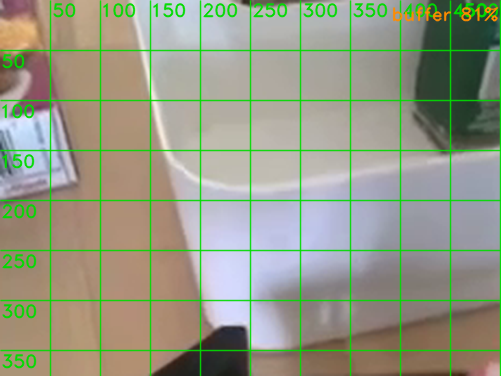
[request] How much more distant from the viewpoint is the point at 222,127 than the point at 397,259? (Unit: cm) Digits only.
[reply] 11.0
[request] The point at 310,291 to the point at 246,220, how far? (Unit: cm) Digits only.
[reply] 4.0
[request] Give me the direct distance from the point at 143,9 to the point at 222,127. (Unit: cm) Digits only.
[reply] 7.2
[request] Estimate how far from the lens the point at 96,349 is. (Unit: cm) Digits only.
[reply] 24.2
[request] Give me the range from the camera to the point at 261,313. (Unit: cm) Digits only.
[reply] 22.3
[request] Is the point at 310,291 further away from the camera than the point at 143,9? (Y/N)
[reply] N
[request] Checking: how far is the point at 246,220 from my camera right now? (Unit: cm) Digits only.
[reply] 19.0
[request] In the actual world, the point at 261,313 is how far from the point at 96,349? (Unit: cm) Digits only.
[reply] 6.0
